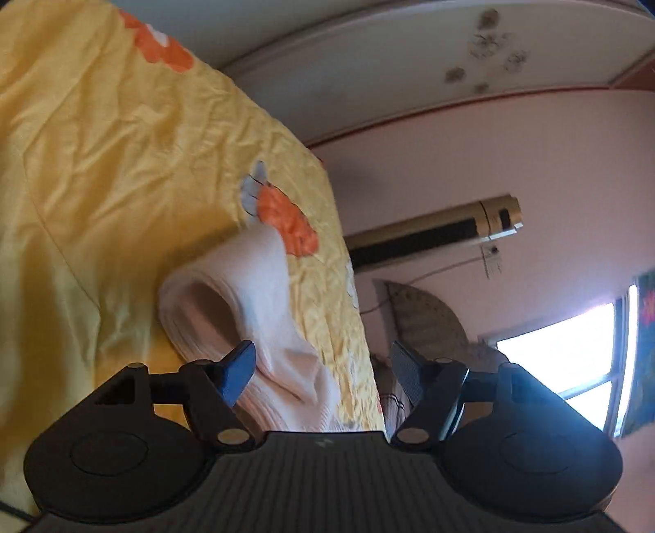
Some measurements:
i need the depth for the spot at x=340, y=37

61.5 centimeters

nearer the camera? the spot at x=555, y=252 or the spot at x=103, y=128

the spot at x=103, y=128

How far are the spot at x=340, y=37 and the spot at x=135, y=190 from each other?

73.6 centimeters

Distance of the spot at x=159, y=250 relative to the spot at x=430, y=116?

143.6 centimeters

